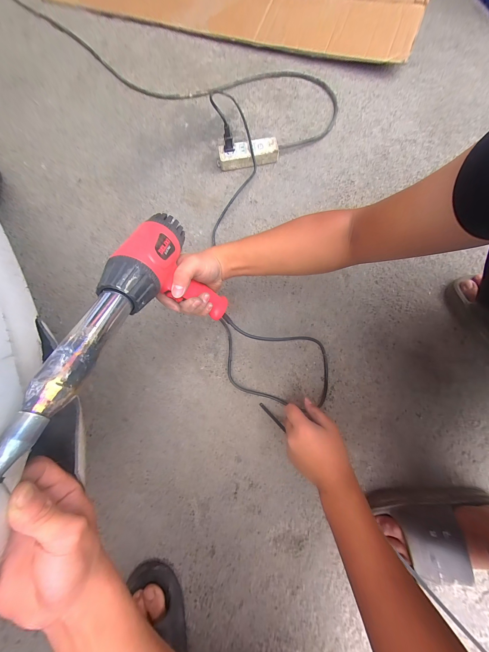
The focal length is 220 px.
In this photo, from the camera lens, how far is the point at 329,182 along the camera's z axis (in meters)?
0.577

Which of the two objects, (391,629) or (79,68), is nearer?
(391,629)

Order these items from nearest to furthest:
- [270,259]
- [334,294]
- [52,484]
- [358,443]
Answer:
[52,484], [270,259], [358,443], [334,294]

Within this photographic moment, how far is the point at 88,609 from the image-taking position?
0.600ft

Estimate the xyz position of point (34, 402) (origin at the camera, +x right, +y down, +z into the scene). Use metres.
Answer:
(-0.144, 0.052, 0.151)

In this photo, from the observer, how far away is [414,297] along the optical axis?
507 millimetres

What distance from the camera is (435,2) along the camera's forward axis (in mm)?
585

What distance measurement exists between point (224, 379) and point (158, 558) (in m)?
0.345

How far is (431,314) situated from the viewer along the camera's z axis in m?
0.498

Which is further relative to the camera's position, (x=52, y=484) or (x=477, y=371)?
(x=477, y=371)

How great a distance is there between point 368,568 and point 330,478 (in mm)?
84

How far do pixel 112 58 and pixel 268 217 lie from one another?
71.1cm

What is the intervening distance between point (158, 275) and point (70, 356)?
120 mm

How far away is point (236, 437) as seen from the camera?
45.4cm

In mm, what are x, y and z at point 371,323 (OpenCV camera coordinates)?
(288, -5, 497)

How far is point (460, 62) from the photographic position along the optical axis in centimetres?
59.6

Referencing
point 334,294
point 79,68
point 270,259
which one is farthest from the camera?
point 79,68

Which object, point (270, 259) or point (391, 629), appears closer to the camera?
point (391, 629)

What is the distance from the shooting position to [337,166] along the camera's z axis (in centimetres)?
58.3

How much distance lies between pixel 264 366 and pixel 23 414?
0.389 metres

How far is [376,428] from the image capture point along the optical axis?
453 mm

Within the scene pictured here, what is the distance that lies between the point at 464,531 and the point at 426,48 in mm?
1108

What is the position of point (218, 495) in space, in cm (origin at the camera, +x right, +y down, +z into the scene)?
(-5.0, 33.5, 43.5)
